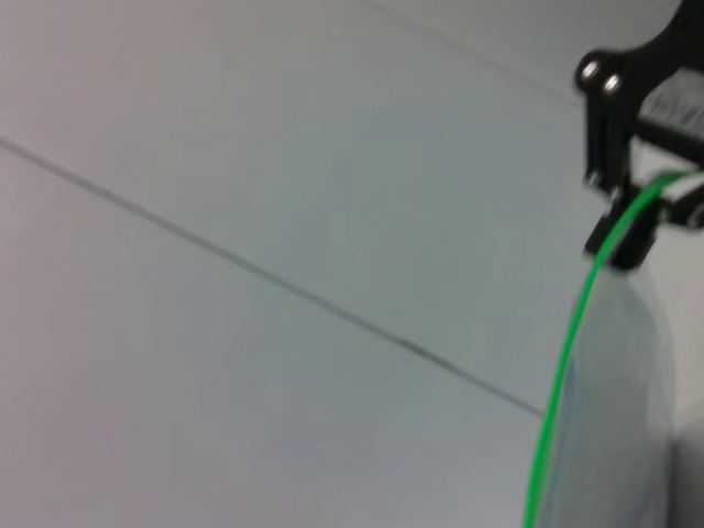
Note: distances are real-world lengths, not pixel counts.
the spot at pixel (248,220) distance from the spot at pixel (263,41) ... 20.1 centimeters
camera depth of the spot at pixel (47,472) ... 39.3 centimeters
farther item, the spot at pixel (263,41) vs the spot at pixel (85,359) ... the spot at pixel (263,41)
the spot at pixel (350,44) distance from lens ... 65.1 centimeters
the spot at pixel (34,239) observed depth ... 46.0 centimeters
